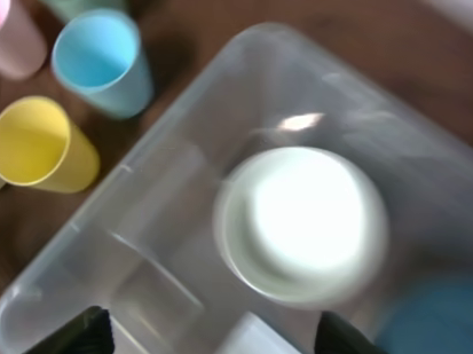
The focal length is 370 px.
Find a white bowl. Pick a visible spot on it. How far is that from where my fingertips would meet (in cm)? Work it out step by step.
Where the fingertips would meet: pixel (207, 340), depth: about 9.5 cm
White bowl: pixel (299, 210), depth: about 31.6 cm
Forward = object depth - fingertip depth = 31.6 - 9.5 = 22.1 cm
Right of the fingertips: about 7.7 cm
Down from the fingertips: about -2.9 cm
Straight-line distance = sqrt(forward^2 + right^2 + down^2) = sqrt(22.1^2 + 7.7^2 + (-2.9)^2) = 23.6 cm
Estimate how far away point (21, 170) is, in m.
0.328
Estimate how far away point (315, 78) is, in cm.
23.6
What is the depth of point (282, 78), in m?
0.266
